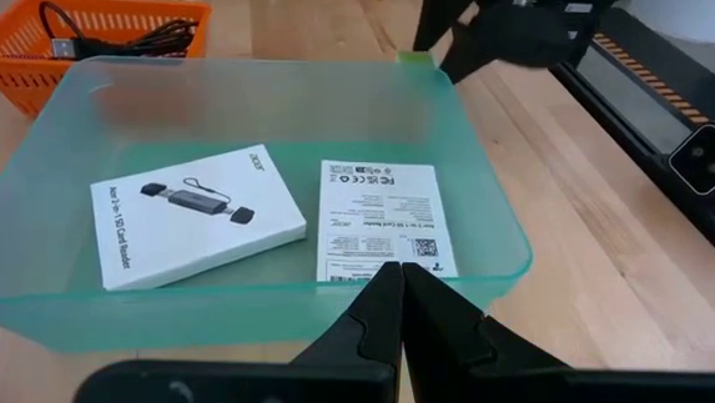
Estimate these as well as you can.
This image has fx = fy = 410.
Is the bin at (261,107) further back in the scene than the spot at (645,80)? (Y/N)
N
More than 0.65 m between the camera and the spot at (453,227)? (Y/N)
N
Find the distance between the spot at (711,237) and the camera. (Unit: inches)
11.9 in
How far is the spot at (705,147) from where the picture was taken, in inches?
12.1 in
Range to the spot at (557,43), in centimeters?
28.7 cm
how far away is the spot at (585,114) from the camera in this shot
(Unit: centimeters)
40.1 cm
